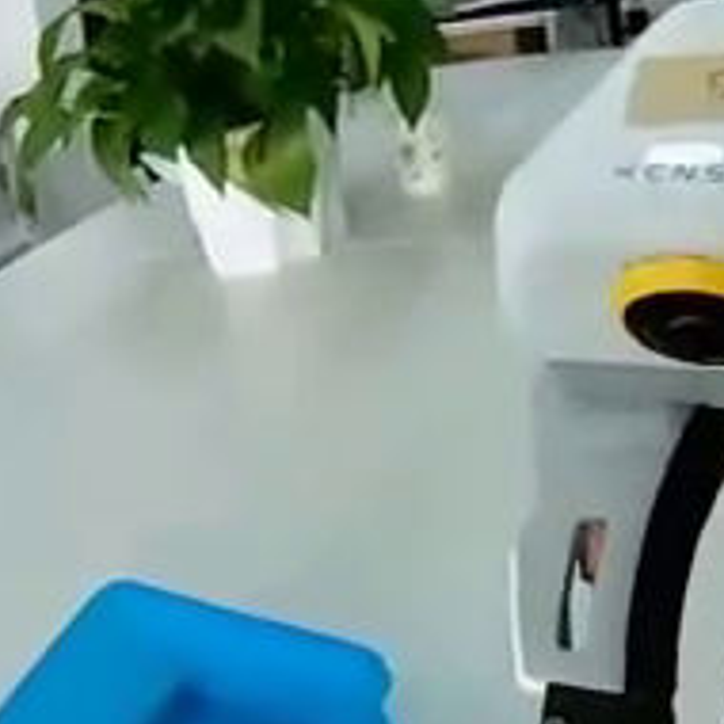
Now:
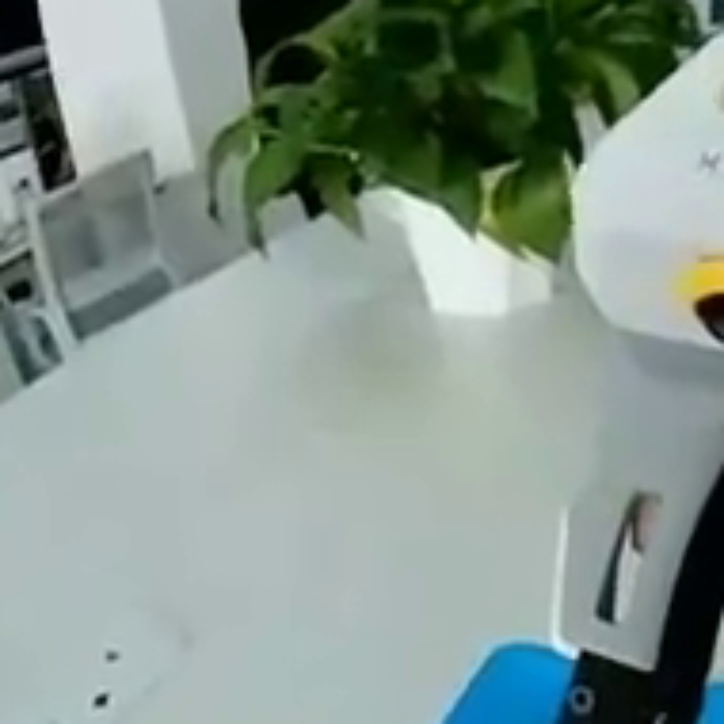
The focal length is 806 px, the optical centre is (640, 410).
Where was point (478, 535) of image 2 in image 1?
[178, 486]
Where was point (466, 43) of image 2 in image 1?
[218, 1]
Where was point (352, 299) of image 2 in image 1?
[144, 265]
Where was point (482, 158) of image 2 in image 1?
[233, 116]
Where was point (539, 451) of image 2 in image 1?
[255, 403]
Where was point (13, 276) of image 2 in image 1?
out of view
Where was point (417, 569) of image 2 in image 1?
[120, 521]
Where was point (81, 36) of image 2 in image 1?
out of view
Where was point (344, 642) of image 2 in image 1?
[46, 590]
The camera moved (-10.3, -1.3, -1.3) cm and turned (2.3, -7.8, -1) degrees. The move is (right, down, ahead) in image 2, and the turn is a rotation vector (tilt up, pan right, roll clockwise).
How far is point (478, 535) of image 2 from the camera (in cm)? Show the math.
In image 1: (178, 486)
Lens distortion: too large to triangulate
Depth by eye ~ 40.3 cm
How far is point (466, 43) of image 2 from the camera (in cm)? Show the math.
In image 1: (218, 1)
Lens distortion: too large to triangulate
Depth by eye ~ 49.8 cm
